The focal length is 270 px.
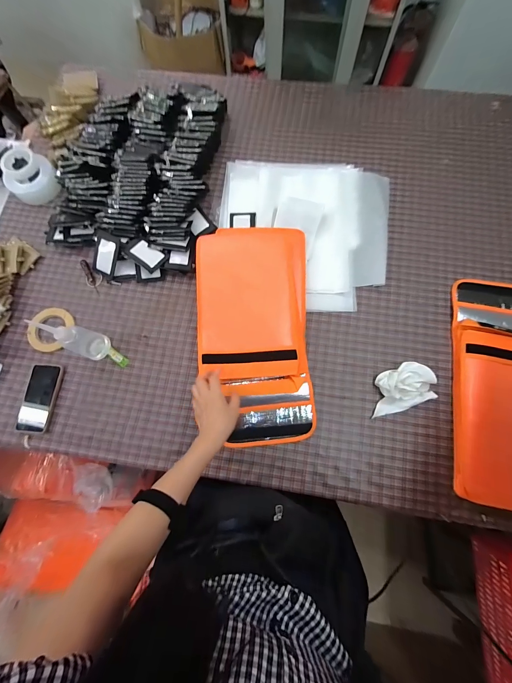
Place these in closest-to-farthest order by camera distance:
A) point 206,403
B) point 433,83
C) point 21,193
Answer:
point 206,403 → point 21,193 → point 433,83

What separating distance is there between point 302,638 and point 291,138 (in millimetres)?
1096

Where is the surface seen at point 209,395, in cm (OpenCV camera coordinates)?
(-9.0, 10.6, 53.5)

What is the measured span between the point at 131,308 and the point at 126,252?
0.477 ft

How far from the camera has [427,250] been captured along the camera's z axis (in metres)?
0.723

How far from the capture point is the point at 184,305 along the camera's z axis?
72.4cm

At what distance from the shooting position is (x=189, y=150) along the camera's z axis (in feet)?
2.440

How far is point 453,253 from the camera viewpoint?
0.719 m

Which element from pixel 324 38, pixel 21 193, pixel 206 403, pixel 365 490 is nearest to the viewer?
pixel 206 403

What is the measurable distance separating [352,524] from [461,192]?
1287mm

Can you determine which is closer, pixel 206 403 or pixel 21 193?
pixel 206 403

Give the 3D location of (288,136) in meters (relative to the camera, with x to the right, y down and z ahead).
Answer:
(0.100, -0.630, 0.840)

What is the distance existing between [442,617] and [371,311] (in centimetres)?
116.5

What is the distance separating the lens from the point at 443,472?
1.947 ft

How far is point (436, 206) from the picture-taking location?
0.751 m

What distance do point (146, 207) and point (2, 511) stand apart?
1352mm

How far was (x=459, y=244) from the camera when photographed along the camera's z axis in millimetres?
727

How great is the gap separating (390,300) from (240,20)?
1808 mm

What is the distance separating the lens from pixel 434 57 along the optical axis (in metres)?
1.333

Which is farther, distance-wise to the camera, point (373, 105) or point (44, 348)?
point (373, 105)

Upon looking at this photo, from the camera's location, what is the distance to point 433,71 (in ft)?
4.387

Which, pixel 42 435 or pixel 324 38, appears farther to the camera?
pixel 324 38

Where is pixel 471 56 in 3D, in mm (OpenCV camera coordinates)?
(975, -1286, 1234)
